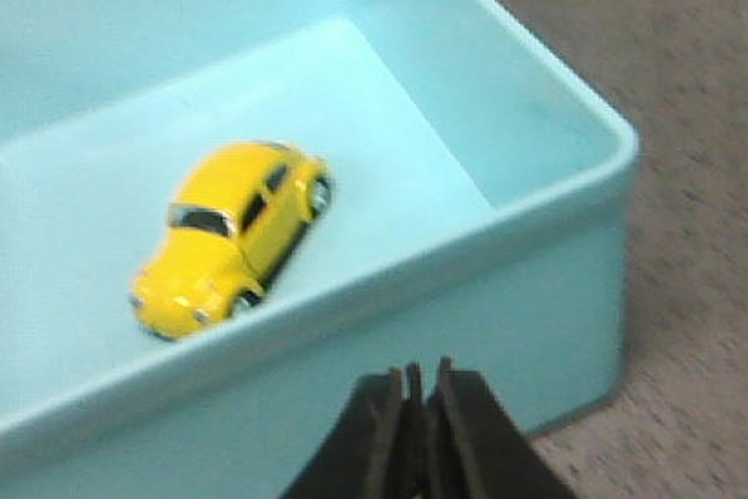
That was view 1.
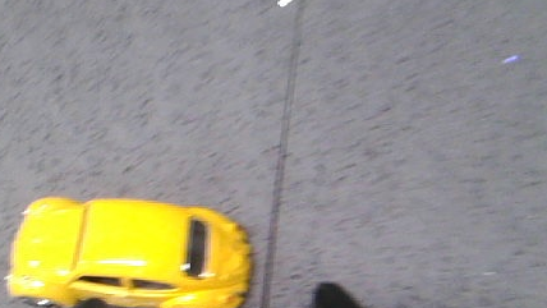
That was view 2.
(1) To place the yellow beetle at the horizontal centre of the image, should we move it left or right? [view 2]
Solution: right
